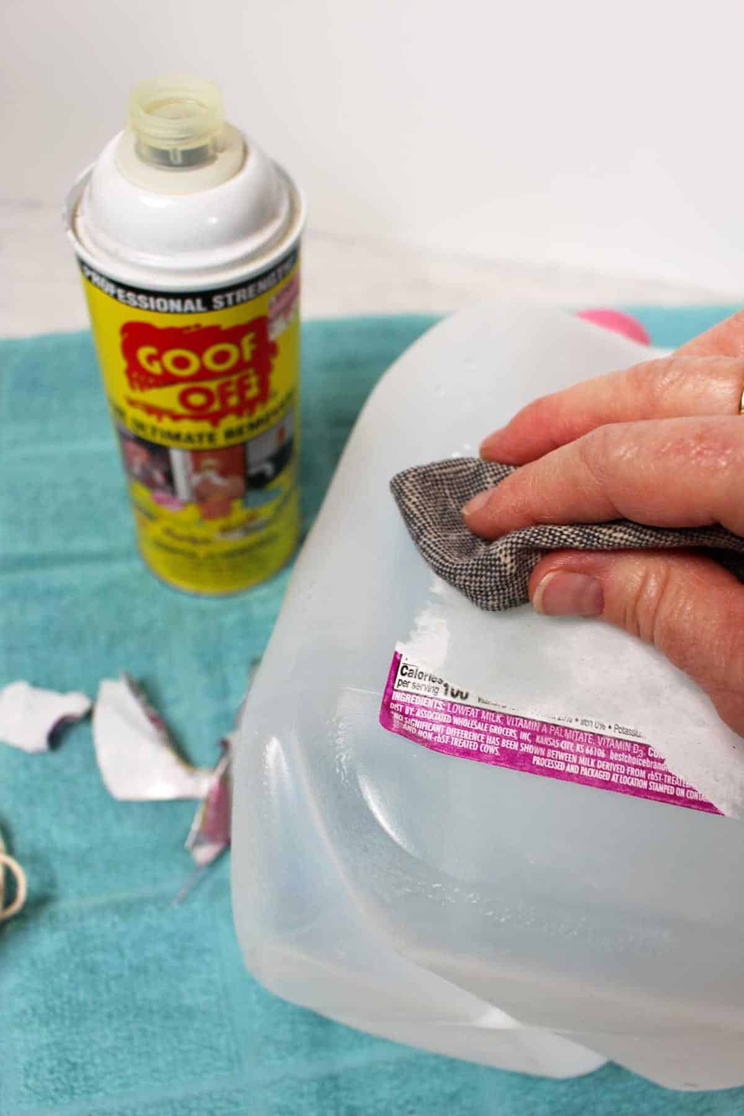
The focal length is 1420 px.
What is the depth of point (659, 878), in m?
0.40
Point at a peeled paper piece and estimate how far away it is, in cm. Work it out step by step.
Position in the image: (139, 748)
Opposite edges: (98, 687), (175, 797)
Span in the image = sqrt((175 - 98)**2 + (797 - 687)**2) = 134 px
Actual span ~ 4.7 cm
Distance from the camera = focal length * actual span / span in the image = 1420 * 4.7 / 134 = 49.8 cm
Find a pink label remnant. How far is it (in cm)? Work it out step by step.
Position in the image: (523, 739)
Opposite edges: (382, 699), (717, 809)
Span in the image = sqrt((717 - 382)**2 + (809 - 699)**2) = 353 px
Actual span ~ 10.0 cm
Distance from the camera = focal length * actual span / span in the image = 1420 * 10.0 / 353 = 40.2 cm
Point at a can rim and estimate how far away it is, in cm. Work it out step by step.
Position in the image: (190, 276)
Opposite edges: (74, 247), (297, 242)
Span in the image = sqrt((297 - 74)**2 + (247 - 242)**2) = 223 px
Actual span ~ 6.6 cm
Distance from the camera = focal length * actual span / span in the image = 1420 * 6.6 / 223 = 42.0 cm
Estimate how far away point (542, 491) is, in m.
0.40
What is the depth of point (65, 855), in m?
0.49
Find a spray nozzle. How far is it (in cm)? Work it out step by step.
Position in the image: (177, 121)
Opposite edges: (135, 86), (216, 154)
Span in the image = sqrt((216 - 135)**2 + (154 - 86)**2) = 106 px
Actual span ~ 3.1 cm
Distance from the camera = focal length * actual span / span in the image = 1420 * 3.1 / 106 = 41.5 cm
